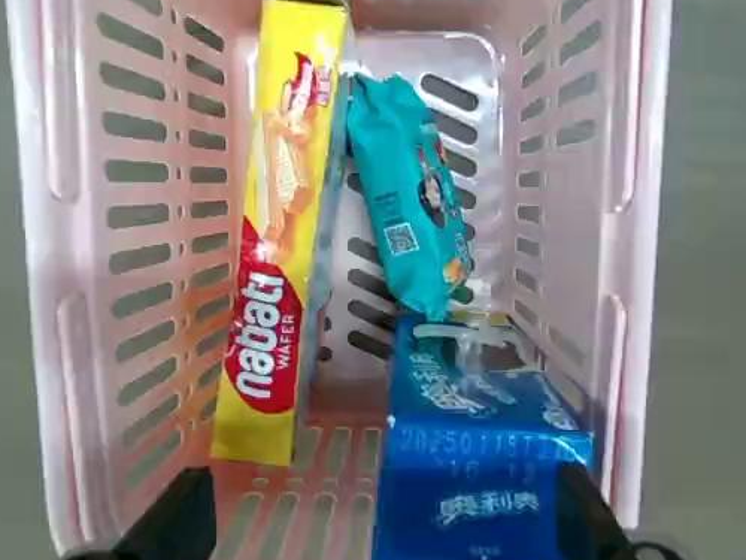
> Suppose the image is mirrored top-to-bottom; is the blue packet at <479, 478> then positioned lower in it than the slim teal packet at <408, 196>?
No
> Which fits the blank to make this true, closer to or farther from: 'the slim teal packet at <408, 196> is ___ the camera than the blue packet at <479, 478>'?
Farther from
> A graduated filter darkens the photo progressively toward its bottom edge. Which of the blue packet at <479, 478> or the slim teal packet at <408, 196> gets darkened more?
The blue packet
